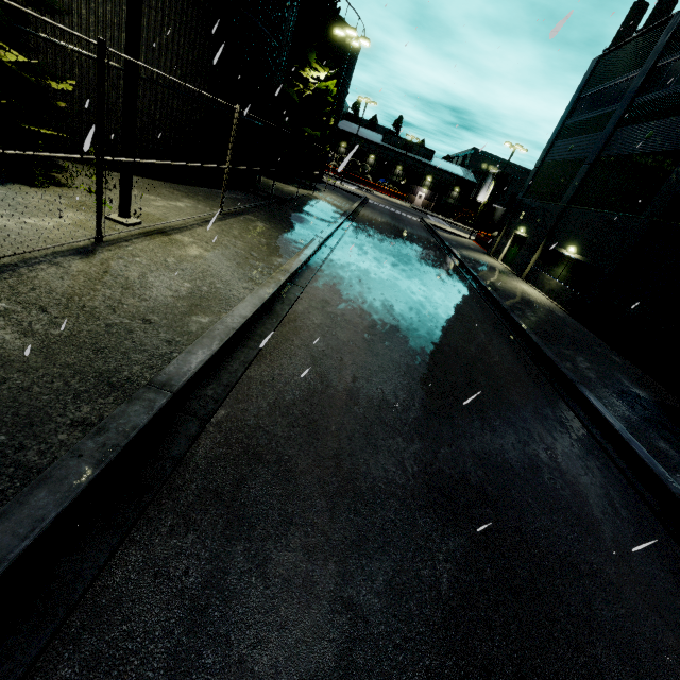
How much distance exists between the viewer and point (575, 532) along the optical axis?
4.29 metres

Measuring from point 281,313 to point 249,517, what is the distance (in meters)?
4.14

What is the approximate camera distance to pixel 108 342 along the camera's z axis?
4.68 meters

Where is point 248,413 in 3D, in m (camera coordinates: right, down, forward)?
(-1.12, 0.90, 4.14)

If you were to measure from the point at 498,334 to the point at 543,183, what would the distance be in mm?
22202

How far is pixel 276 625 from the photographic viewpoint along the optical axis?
8.05 feet

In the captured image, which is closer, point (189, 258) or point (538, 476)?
point (538, 476)

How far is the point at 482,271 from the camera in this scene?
22.4m

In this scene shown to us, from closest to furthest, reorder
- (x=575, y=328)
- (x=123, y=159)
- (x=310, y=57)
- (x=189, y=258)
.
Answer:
1. (x=123, y=159)
2. (x=189, y=258)
3. (x=575, y=328)
4. (x=310, y=57)

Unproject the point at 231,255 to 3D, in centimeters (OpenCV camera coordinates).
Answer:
(-281, -218, 876)

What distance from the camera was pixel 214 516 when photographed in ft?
9.71

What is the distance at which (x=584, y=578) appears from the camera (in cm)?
373

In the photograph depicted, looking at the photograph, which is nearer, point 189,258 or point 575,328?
point 189,258

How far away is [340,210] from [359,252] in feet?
37.9

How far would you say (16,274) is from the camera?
480cm

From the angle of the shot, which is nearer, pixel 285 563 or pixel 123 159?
pixel 285 563

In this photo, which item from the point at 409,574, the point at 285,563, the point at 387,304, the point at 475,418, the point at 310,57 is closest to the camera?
the point at 285,563

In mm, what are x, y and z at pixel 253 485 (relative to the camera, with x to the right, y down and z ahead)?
(-853, 1428, 3348)

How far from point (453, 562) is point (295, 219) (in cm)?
1500

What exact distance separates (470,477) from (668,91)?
2345cm

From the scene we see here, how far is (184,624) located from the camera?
7.51 ft

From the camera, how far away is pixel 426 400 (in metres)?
5.83

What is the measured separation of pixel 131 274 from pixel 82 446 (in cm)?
428
